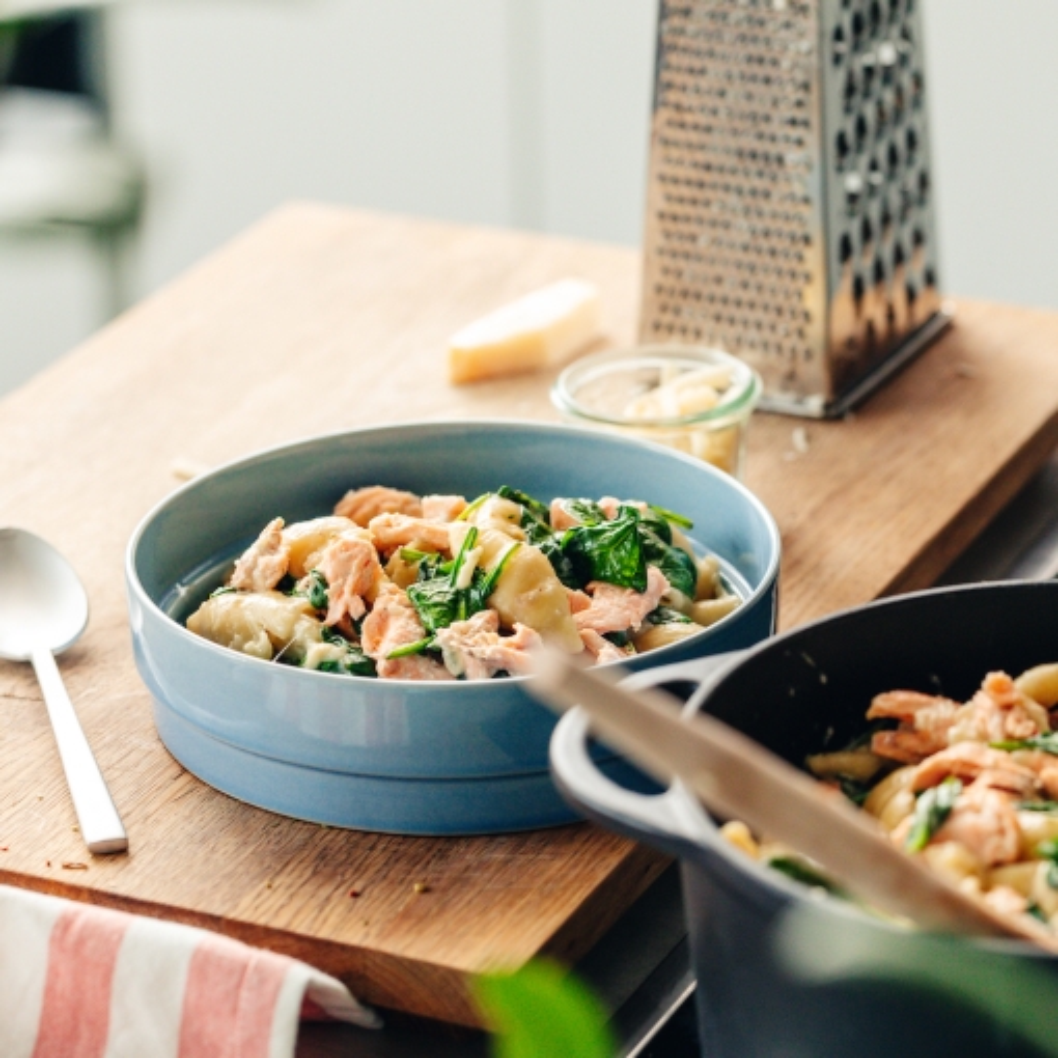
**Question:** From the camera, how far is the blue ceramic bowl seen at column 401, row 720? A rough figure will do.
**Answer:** 74 centimeters.

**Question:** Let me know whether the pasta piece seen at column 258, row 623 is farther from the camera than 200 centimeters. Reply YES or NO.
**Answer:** NO.

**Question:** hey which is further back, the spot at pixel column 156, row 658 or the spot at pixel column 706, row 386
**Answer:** The spot at pixel column 706, row 386.

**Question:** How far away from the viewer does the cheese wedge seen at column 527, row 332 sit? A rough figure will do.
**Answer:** 111 centimeters.

